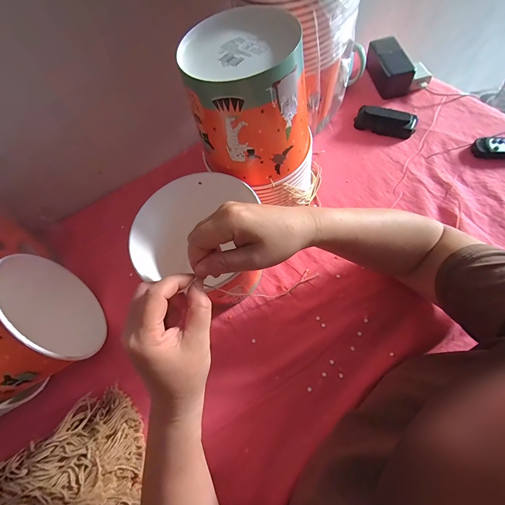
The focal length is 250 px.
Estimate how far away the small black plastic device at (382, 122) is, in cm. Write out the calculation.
Opposite edges: (355, 117), (415, 129)
Actual size ≈ 11.5 cm
Size in the image = √((415 − 355)² + (129 − 117)²) = 61 px
Depth = focal length × actual size / size in the image = 250 × 11.5 / 61 = 47.1 cm
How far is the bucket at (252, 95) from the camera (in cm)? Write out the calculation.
Opposite edges: (250, 5), (249, 186)
Actual size ≈ 21.5 cm
Size in the image = √((250 − 249)² + (186 − 5)²) = 181 px
Depth = focal length × actual size / size in the image = 250 × 21.5 / 181 = 29.7 cm
